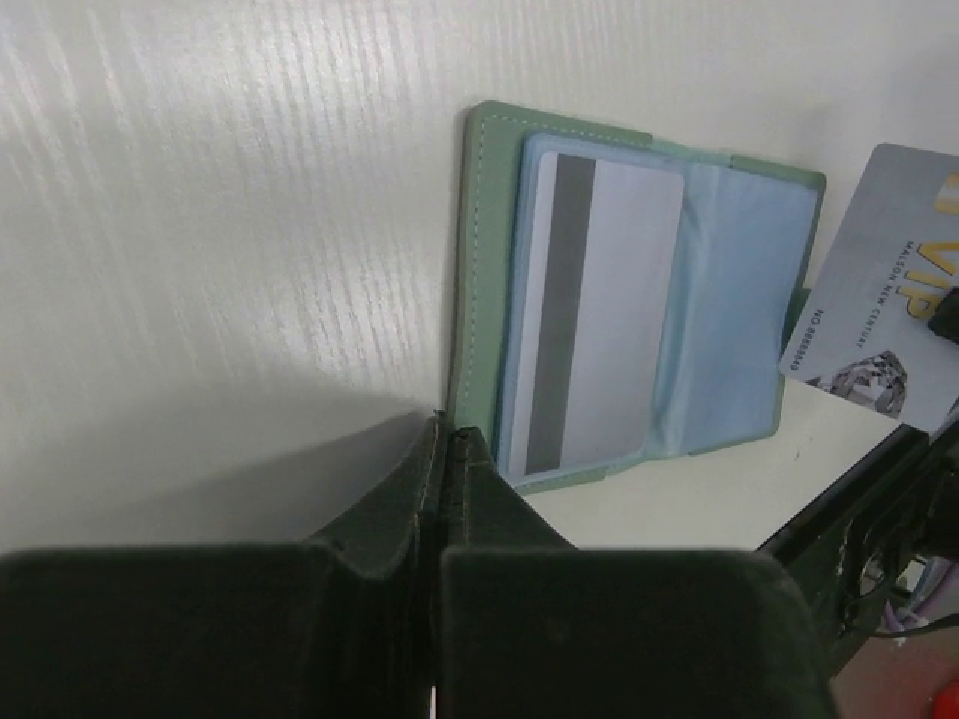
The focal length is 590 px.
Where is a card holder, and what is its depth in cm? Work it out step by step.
Pixel: (631, 270)
Edges: (581, 479), (649, 137)
Span in pixels = √((649 - 581)² + (479 - 137)²) = 349 px
True span ≈ 10.1 cm
Depth = focal length · true span / span in pixels = 590 · 10.1 / 349 = 17.1 cm
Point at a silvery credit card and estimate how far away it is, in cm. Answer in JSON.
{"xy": [863, 345], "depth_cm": 20.4}
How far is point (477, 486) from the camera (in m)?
0.101
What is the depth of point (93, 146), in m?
0.097
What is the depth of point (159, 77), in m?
0.100
